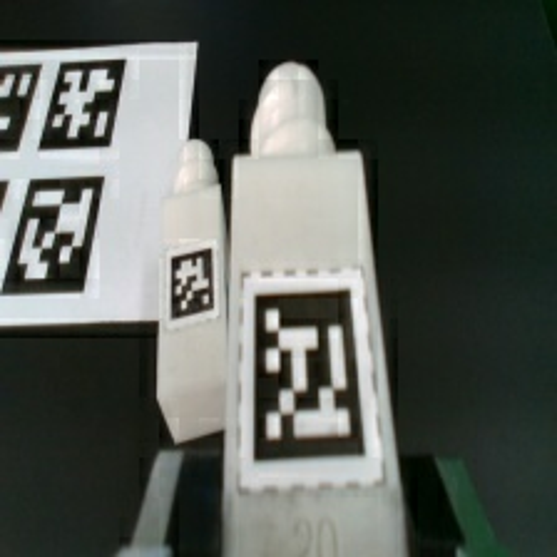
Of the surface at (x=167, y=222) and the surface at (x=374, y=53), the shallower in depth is the surface at (x=167, y=222).
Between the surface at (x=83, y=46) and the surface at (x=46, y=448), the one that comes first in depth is the surface at (x=46, y=448).
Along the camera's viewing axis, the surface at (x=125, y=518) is 17.9 cm out.
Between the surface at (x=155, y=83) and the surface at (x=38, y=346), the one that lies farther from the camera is the surface at (x=155, y=83).
